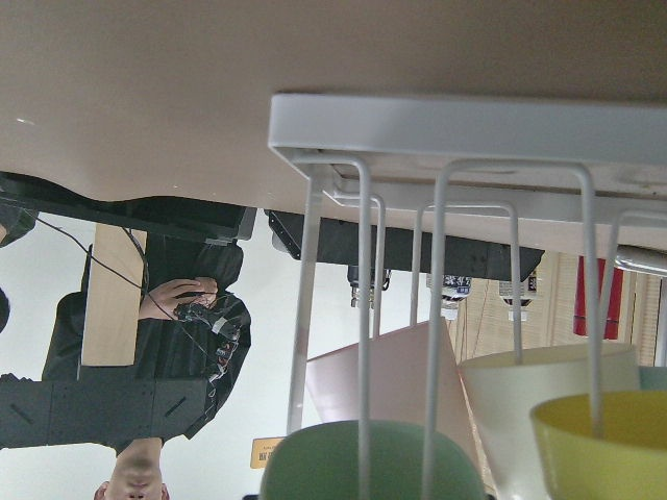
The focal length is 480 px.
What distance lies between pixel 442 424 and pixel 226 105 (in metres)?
0.145

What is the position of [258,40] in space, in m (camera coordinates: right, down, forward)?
(-0.016, -0.046, 0.104)

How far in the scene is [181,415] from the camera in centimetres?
102.1

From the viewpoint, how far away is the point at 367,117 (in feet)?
0.404

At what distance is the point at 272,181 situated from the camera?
29.5 centimetres

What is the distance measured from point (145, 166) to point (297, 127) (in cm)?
18.3

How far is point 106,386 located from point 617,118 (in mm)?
1026

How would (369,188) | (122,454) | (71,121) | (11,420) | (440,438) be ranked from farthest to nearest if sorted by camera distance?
(122,454) → (11,420) → (71,121) → (440,438) → (369,188)

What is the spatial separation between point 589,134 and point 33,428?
1.050 metres

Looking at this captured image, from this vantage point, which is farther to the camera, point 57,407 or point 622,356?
point 57,407

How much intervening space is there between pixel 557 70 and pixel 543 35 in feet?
0.054

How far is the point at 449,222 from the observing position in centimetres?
43.1

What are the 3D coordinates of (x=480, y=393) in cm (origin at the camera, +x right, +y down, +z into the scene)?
(6.2, 5.9, 20.4)

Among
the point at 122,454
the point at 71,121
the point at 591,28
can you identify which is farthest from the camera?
the point at 122,454

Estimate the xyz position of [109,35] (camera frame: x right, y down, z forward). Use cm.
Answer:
(-5.0, -4.9, 10.9)

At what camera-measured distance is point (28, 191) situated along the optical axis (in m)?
0.391

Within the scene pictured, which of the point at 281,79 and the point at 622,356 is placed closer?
the point at 281,79

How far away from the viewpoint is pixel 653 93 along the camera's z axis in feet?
0.364

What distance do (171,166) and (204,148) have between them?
64 millimetres

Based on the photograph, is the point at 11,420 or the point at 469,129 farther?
the point at 11,420

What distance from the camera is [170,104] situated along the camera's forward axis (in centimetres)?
15.6

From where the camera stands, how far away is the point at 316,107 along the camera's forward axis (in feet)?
0.412

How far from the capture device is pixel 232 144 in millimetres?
205
